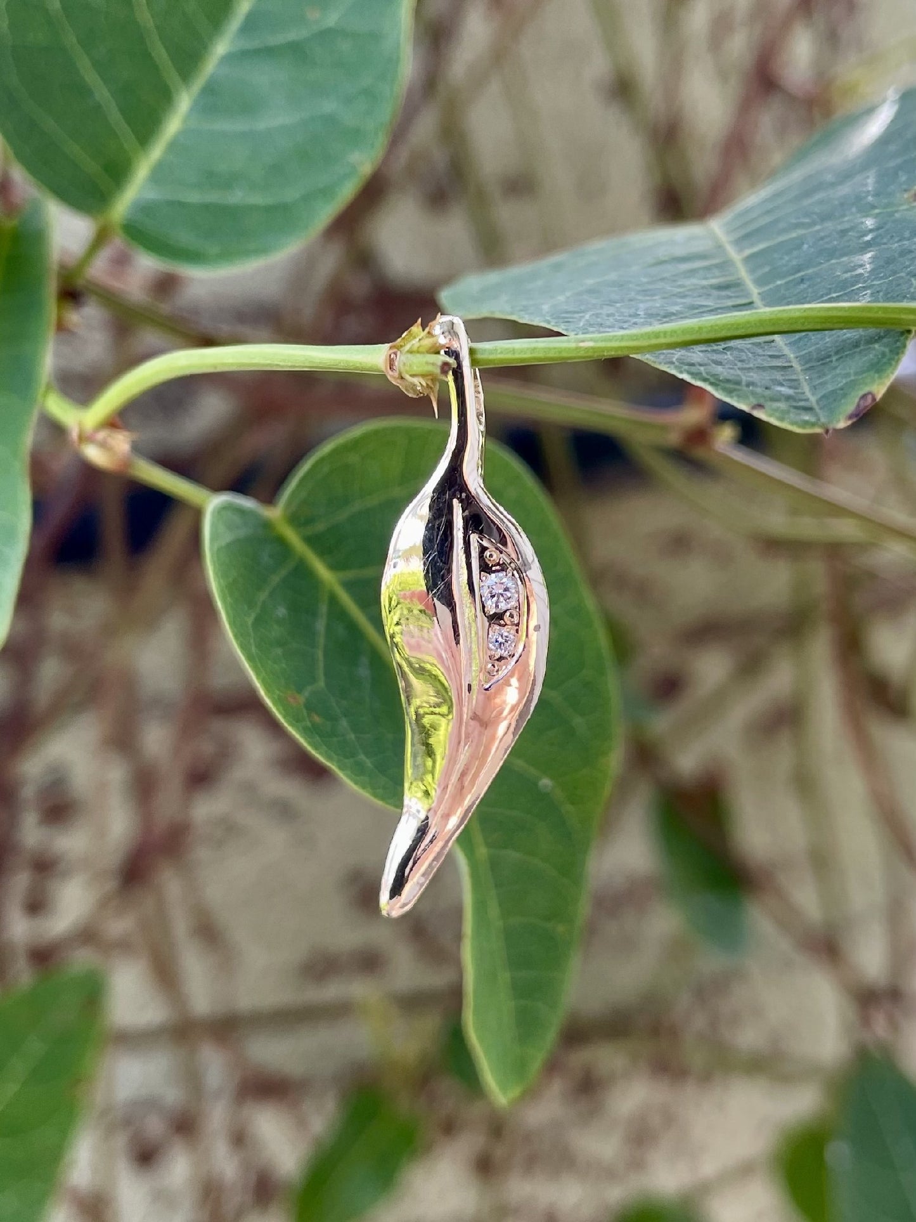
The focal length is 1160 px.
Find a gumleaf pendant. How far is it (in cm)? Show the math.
Pixel: (458, 639)
Edges: (399, 913), (463, 326)
Size in pixels = sqrt((463 - 399)**2 + (913 - 326)**2) = 590 px
Physical size ~ 3.4 cm
Depth = focal length * physical size / size in pixels = 1160 * 3.4 / 590 = 6.7 cm
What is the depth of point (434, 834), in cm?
6.8
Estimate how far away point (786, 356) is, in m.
0.066
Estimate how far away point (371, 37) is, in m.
0.095
